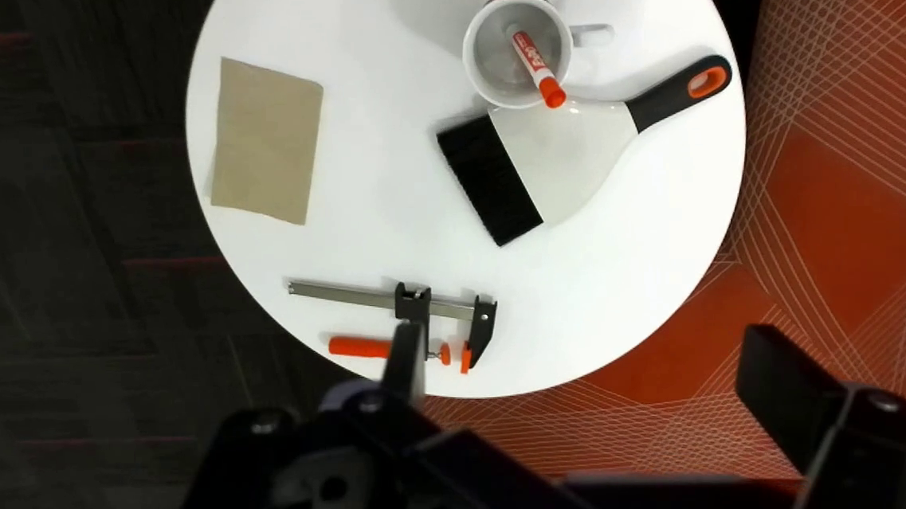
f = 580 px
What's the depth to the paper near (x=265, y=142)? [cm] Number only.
62.3

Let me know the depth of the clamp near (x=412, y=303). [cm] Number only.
69.6

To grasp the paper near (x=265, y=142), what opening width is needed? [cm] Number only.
10.4

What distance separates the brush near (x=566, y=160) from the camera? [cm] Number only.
60.5

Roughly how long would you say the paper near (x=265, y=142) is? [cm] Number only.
15.6

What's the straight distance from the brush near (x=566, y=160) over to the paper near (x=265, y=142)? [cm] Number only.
31.9

